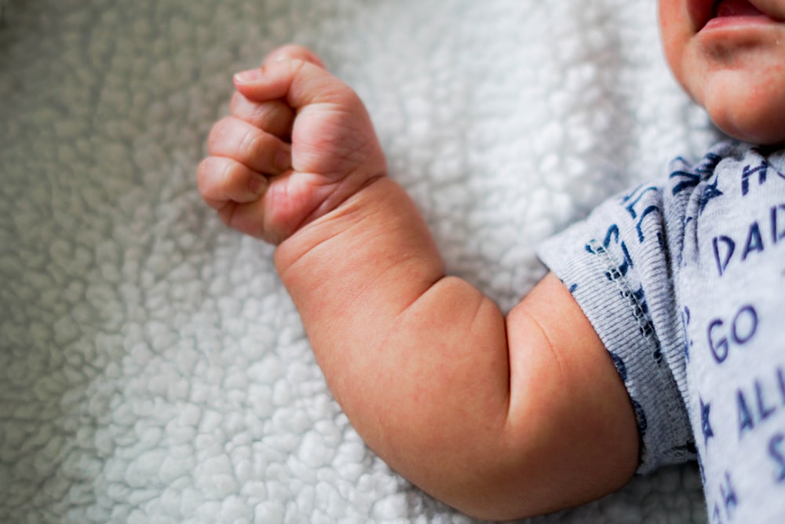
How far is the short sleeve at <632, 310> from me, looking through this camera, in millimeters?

About 334 mm

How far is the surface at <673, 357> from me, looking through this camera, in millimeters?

About 331 mm

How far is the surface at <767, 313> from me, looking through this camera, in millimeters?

About 302 mm

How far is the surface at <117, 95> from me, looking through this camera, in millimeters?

About 393 mm

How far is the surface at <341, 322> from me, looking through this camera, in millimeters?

About 352 mm

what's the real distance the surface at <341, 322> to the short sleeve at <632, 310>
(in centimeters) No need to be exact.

About 9 cm

